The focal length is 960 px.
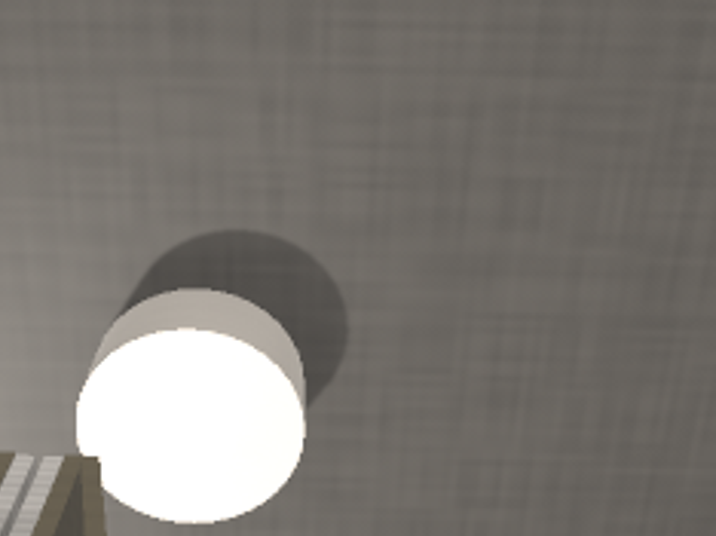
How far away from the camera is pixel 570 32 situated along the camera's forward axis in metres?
0.196

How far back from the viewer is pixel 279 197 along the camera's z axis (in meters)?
0.207

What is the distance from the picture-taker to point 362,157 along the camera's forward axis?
0.671 feet

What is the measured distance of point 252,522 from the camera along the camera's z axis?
0.798 ft

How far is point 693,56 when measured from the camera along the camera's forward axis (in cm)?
19.9

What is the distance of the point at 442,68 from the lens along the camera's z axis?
0.197 meters

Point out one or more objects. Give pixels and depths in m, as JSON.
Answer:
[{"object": "cap", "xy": [194, 405], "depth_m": 0.206}]

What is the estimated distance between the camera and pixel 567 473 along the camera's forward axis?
0.242 metres
